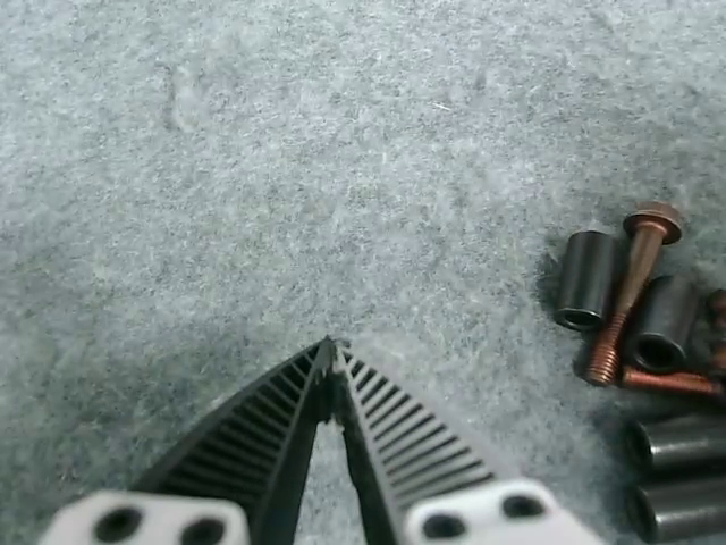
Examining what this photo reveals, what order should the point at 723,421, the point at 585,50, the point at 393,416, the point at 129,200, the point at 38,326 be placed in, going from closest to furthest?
1. the point at 393,416
2. the point at 723,421
3. the point at 38,326
4. the point at 129,200
5. the point at 585,50

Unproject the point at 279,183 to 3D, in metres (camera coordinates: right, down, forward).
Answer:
(-0.036, -0.038, 0.218)

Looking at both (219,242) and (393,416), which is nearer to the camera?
(393,416)

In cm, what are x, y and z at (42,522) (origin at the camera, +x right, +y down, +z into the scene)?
(-10.1, 7.9, 16.1)

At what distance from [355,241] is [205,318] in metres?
0.06

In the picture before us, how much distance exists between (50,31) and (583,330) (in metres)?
0.29

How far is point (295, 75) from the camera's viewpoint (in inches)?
9.73

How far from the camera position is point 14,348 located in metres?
0.19

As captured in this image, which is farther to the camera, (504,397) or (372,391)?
(504,397)

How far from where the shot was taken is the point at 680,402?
6.77 inches

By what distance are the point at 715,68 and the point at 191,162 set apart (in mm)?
247

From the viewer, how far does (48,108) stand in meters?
0.24

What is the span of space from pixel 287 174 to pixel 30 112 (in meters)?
0.13

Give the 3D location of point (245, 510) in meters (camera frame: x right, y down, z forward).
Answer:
(-0.018, 0.035, 0.077)

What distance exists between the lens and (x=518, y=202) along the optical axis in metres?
0.21

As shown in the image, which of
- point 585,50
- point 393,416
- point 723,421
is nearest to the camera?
point 393,416

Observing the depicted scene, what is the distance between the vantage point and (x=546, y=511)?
0.07m

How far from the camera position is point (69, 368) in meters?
0.18

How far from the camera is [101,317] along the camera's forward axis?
0.19 metres

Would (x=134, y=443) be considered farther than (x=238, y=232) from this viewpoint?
No

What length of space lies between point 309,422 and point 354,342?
75 mm

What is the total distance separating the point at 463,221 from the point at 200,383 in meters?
0.12

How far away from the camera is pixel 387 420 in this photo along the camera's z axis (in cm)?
9.7
